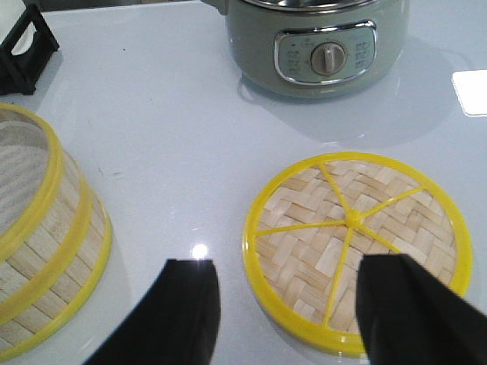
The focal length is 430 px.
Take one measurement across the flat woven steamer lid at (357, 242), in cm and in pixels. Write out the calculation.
Actual span: about 22.2 cm
Endpoints: (259, 302), (443, 190)
Span in pixels = sqrt((443 - 259)^2 + (302 - 190)^2) = 215 px
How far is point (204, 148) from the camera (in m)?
0.546
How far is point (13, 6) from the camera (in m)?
0.641
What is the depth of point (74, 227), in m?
0.397
